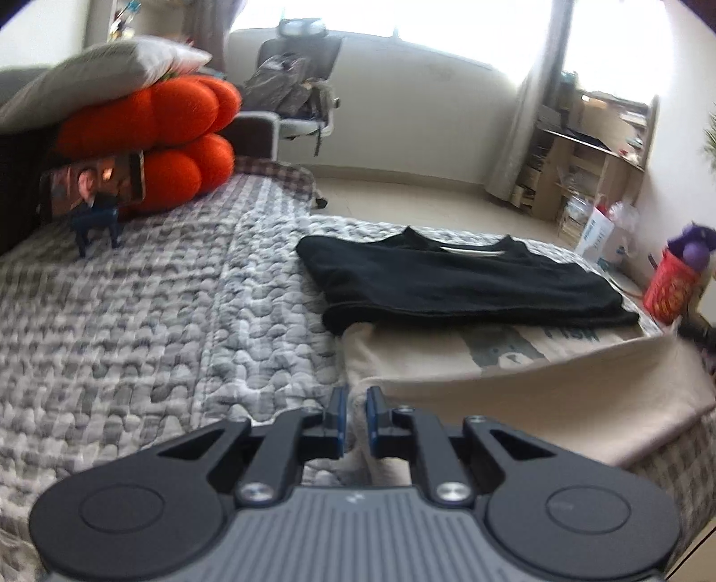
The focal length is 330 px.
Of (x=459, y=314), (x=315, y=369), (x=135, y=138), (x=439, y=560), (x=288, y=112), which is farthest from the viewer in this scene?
(x=288, y=112)

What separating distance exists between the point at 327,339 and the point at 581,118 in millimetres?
2912

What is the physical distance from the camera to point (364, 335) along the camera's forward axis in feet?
0.756

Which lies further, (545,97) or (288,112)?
(545,97)

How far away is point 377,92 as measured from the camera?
1.893 meters

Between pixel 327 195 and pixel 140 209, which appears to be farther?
pixel 327 195

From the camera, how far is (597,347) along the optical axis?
27.6 cm

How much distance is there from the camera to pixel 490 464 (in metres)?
0.070

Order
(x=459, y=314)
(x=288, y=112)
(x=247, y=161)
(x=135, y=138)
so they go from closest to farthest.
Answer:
1. (x=459, y=314)
2. (x=135, y=138)
3. (x=247, y=161)
4. (x=288, y=112)

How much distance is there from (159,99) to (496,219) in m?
2.048

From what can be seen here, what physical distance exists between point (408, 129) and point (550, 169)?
1.097 m

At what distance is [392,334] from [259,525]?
202mm

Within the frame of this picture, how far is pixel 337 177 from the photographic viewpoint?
7.169 feet

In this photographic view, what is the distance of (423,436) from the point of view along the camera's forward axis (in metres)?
0.084

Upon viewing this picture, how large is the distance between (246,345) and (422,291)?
0.499ft

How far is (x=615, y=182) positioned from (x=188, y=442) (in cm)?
234.7

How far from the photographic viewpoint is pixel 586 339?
0.935 ft

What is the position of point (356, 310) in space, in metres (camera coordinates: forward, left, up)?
(0.231, -0.002, 0.004)

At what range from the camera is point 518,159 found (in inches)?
81.27

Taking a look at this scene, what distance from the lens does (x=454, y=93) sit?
1.943 meters

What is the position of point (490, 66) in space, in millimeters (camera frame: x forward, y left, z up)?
(1828, -1010, 1855)

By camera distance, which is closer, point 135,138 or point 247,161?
point 135,138

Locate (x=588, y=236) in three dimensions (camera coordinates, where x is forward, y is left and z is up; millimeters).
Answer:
(1594, -1384, 472)
